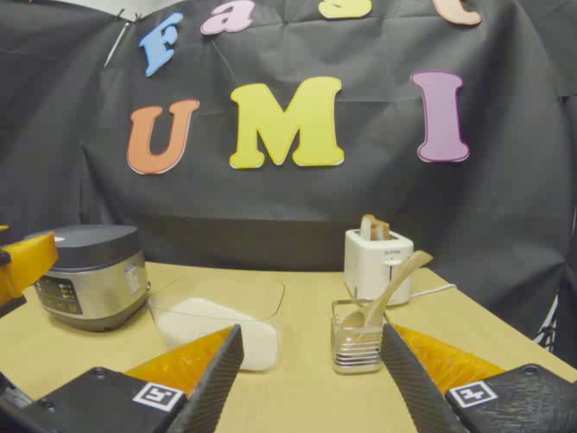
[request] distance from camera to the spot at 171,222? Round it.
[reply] The camera is 92 cm from the spot at 171,222.
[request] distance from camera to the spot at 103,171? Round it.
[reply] The camera is 94 cm from the spot at 103,171.
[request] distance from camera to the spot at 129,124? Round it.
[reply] The camera is 96 cm from the spot at 129,124.
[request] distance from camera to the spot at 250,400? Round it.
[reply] The camera is 28 cm from the spot at 250,400.
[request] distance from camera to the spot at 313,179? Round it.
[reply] The camera is 80 cm from the spot at 313,179.
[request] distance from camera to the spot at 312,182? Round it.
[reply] The camera is 80 cm from the spot at 312,182.
